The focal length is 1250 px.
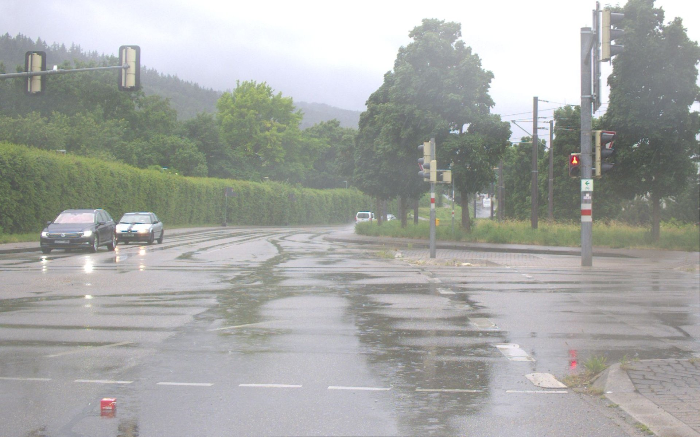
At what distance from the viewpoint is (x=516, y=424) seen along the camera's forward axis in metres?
8.60

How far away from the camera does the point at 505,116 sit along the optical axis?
175 feet

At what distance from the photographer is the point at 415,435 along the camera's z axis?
8113mm

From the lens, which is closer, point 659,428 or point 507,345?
point 659,428

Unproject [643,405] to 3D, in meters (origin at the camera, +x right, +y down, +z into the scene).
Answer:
(2.17, 1.40, 9.18)

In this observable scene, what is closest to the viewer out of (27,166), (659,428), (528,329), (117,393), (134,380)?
(659,428)

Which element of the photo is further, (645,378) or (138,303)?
(138,303)

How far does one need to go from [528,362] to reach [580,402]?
98.3 inches

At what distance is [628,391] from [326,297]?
10320 mm

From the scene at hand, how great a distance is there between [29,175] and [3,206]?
2393mm

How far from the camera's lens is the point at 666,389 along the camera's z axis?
32.2ft

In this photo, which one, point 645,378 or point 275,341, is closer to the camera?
point 645,378

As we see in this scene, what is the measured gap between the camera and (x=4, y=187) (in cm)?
5153

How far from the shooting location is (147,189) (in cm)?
7994

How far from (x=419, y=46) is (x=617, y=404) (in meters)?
45.9

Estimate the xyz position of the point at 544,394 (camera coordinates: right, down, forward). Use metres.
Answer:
(1.55, 1.42, 9.85)

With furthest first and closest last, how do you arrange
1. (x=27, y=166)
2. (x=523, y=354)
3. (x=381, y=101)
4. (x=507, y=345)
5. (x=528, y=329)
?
(x=381, y=101), (x=27, y=166), (x=528, y=329), (x=507, y=345), (x=523, y=354)

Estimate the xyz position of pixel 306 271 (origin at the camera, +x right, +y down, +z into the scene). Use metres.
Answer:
(-0.92, 1.26, 27.69)

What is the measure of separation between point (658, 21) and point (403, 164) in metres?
14.1

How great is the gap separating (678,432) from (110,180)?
6219 centimetres

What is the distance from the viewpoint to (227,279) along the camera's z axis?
24.7 metres

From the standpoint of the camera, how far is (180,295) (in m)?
20.1

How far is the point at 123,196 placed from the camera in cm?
7161
